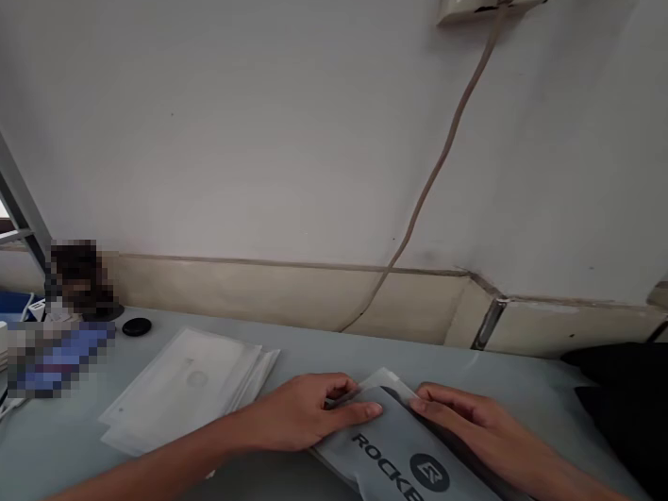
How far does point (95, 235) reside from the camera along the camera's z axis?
1.597 ft

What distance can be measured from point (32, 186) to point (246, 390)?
0.60 meters

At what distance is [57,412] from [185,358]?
0.17 metres

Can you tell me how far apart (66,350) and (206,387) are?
0.23m

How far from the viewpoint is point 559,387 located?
48.0cm

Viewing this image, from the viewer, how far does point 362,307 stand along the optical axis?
585 millimetres

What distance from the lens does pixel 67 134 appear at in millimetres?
407

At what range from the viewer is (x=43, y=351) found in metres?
0.33

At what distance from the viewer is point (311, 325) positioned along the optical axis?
60.3 cm

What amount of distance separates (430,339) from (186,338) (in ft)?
1.47

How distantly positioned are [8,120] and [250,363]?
0.66 m

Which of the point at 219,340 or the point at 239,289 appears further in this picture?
the point at 239,289

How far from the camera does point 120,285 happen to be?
580 millimetres

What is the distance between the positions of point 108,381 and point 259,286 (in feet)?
1.05

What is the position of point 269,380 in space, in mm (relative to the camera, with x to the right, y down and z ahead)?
(-89, 236, 408)

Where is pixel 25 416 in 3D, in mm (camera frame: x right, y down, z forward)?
(-377, 278, 289)

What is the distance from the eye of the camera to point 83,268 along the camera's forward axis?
17.84 inches

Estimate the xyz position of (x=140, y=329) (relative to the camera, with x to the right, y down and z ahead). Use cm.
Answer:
(-33.0, 18.5, 45.4)

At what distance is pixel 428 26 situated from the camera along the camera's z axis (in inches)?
14.73
